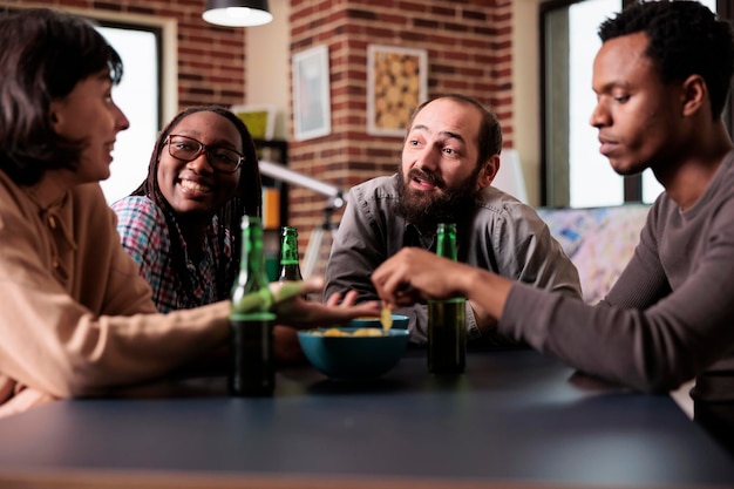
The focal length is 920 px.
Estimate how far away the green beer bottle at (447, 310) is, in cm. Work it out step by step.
Edge pixels: (447, 223), (447, 373)
True span ≈ 22.6 cm
Span in the image = 373 - 223 = 150 px
Distance from the camera = focal length · true span / span in the image = 920 · 22.6 / 150 = 138.6 cm
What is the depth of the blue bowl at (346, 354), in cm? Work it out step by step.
Edge pixels: (298, 340), (408, 343)
True span ≈ 15.1 cm
Span in the image = √((408 - 298)² + (343 - 340)²) = 110 px
Distance from the camera = focal length · true span / span in the image = 920 · 15.1 / 110 = 126.3 cm
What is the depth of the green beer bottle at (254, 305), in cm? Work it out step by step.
Edge pixels: (253, 216), (251, 396)
True span ≈ 22.2 cm
Span in the image = √((253 - 251)² + (396 - 216)²) = 180 px
Distance from the camera = focal length · true span / span in the image = 920 · 22.2 / 180 = 113.5 cm
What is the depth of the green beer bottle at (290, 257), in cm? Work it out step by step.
Edge pixels: (292, 226), (290, 280)
True span ≈ 10.5 cm
Span in the image = √((292 - 290)² + (280 - 226)²) = 54 px
Distance from the camera = focal length · true span / span in the image = 920 · 10.5 / 54 = 178.9 cm
